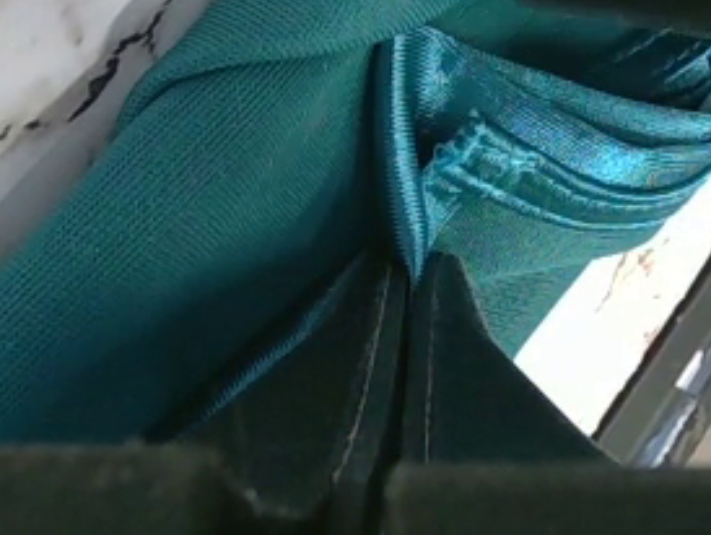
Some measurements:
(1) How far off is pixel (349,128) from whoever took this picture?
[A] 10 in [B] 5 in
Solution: B
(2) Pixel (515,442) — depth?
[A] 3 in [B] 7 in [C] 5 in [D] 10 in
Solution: A
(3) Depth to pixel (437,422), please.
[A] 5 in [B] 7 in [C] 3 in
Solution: C
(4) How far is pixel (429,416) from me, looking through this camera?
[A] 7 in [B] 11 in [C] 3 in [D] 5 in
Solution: C
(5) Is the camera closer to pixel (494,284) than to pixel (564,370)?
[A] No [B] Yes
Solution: B
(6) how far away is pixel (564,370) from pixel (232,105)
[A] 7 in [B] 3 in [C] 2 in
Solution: A
